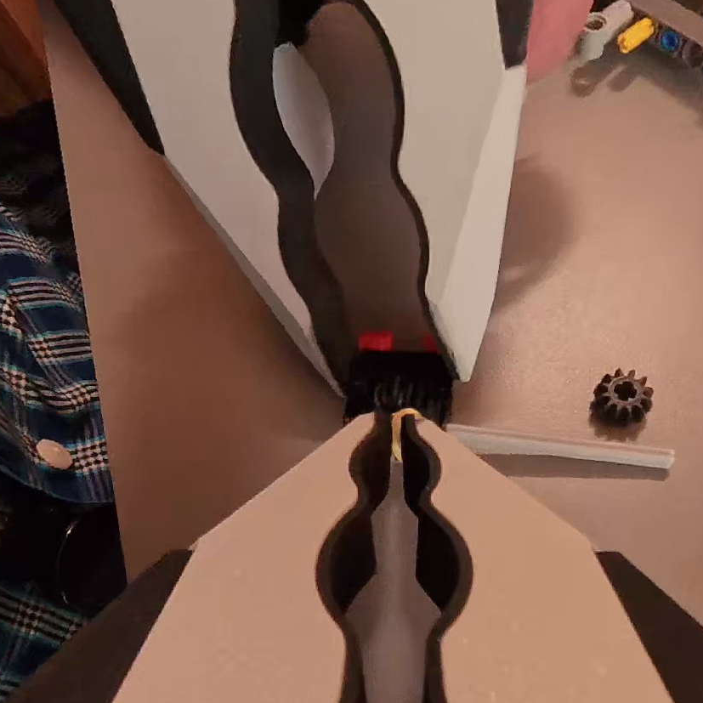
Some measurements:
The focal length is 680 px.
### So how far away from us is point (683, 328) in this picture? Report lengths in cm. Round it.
approximately 17 centimetres

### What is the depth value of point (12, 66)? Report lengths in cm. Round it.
approximately 65 centimetres

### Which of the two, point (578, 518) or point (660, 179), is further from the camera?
point (660, 179)

